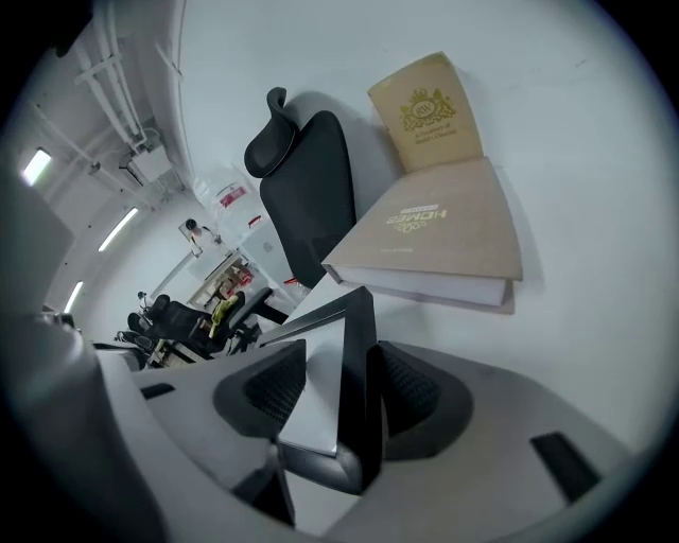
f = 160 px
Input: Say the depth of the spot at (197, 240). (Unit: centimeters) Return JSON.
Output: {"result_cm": 200}
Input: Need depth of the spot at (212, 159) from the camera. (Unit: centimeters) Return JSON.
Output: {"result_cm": 99}
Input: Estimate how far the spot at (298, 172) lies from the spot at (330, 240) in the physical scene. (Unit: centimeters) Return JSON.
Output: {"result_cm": 22}
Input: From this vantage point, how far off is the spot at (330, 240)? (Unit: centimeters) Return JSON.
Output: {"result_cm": 47}
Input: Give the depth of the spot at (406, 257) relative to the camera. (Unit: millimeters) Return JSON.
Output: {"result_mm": 122}
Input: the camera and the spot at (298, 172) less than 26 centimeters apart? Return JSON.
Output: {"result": false}
